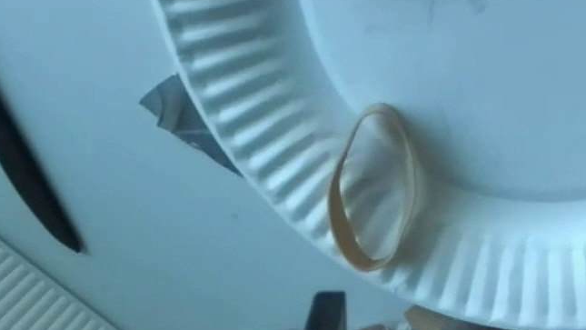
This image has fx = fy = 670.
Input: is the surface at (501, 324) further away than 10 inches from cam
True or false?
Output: False
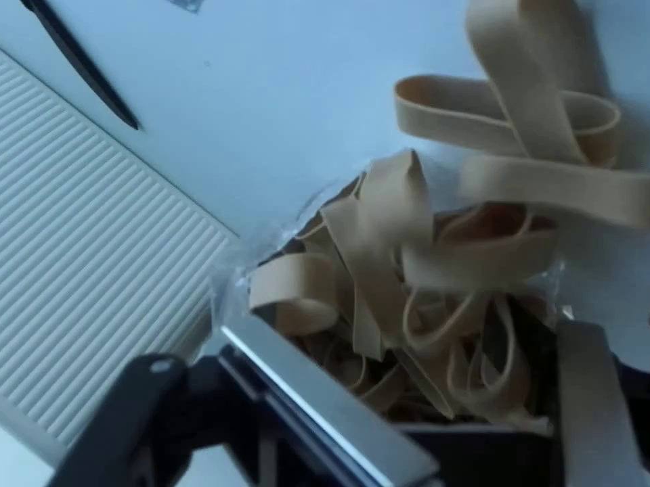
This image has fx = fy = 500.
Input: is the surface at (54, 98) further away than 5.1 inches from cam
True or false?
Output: True
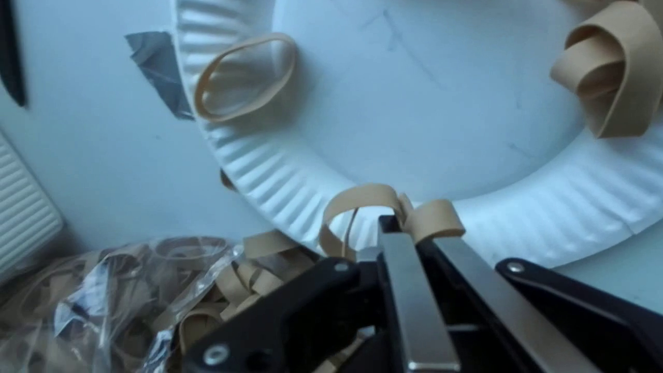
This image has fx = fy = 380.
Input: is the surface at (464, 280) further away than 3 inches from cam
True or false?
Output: True
